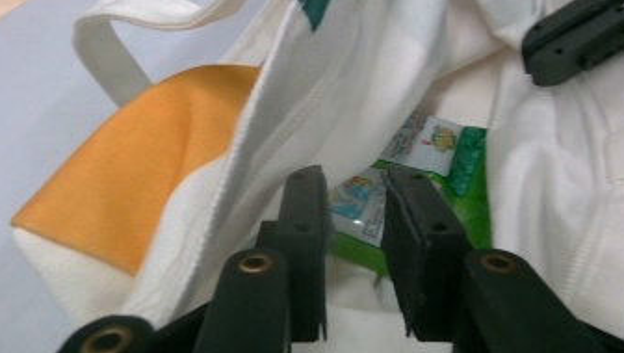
Depth-wise, of pixel (437,257) and the green printed packet at (461,162), the nearer is pixel (437,257).
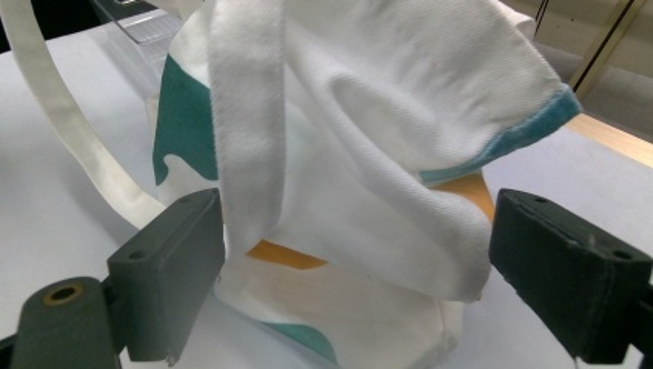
Depth-wise, of pixel (582,71) and the white strap at (247,116), the nearer is the white strap at (247,116).
